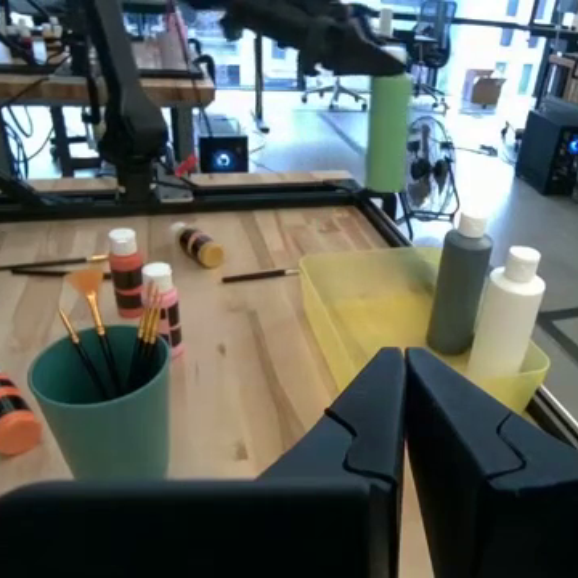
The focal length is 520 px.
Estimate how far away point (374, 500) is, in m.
0.042
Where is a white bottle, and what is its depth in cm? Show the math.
Pixel: (516, 289)
Endpoints: (481, 307), (533, 322)
Apparent span = sqrt((533 - 481)^2 + (322 - 307)^2) = 54 px
True span ≈ 4.7 cm
Distance = focal length * true span / apparent span = 520 * 4.7 / 54 = 45.3 cm
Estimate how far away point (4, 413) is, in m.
0.412
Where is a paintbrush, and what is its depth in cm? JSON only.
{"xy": [73, 336], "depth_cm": 36.3}
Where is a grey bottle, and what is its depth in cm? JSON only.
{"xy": [469, 243], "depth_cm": 51.8}
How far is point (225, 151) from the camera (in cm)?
237.3
